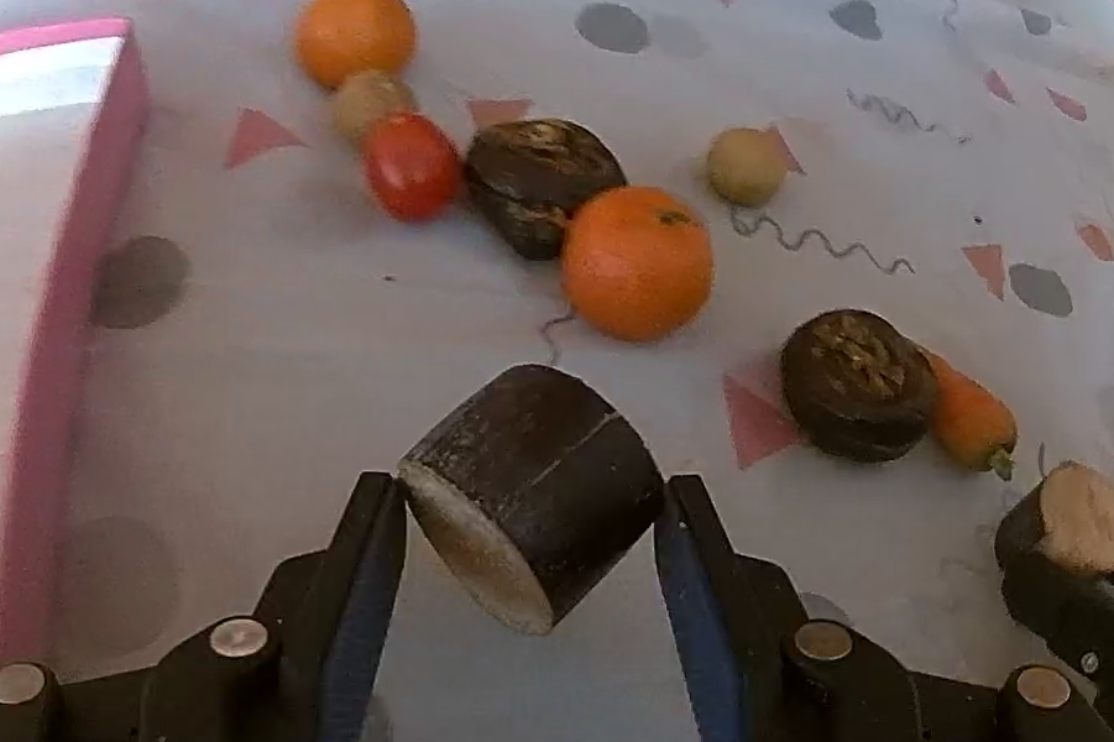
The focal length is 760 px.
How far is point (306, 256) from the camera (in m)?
0.19
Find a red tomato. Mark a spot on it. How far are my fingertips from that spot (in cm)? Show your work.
Where the fingertips would meet: pixel (523, 489), depth ≈ 13.1 cm
Red tomato: pixel (412, 163), depth ≈ 19.8 cm
Ahead = object depth - fingertip depth = 19.8 - 13.1 = 6.7 cm
Right of the fingertips ≈ -3.0 cm
Down from the fingertips ≈ -6.9 cm
Total distance = √(ahead² + right² + down²) = √(6.7² + (-3.0)² + (-6.9)²) = 10.1 cm
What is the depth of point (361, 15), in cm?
23.0
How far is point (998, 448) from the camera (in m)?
0.17
